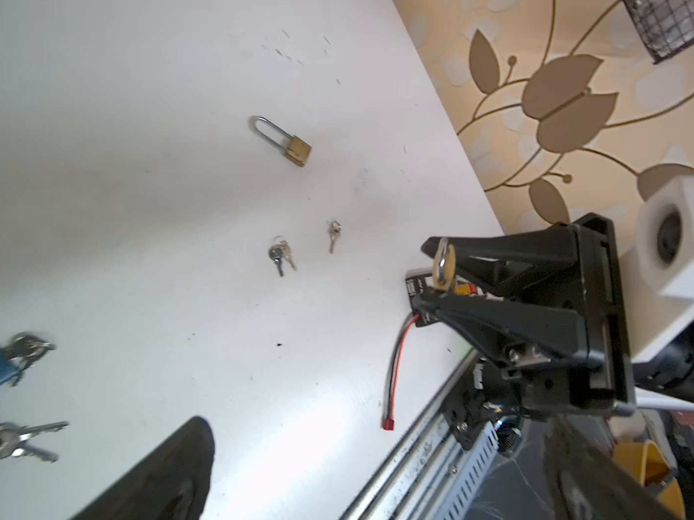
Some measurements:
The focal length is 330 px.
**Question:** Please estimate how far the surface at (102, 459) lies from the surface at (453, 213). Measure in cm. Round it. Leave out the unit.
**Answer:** 52

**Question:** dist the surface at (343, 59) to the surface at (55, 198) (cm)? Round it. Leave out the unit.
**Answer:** 41

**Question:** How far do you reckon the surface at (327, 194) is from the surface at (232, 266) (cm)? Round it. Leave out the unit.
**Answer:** 15

